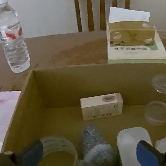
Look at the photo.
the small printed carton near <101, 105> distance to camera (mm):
342
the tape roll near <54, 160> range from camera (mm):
308
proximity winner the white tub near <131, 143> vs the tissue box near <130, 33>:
white tub
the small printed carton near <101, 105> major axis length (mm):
78
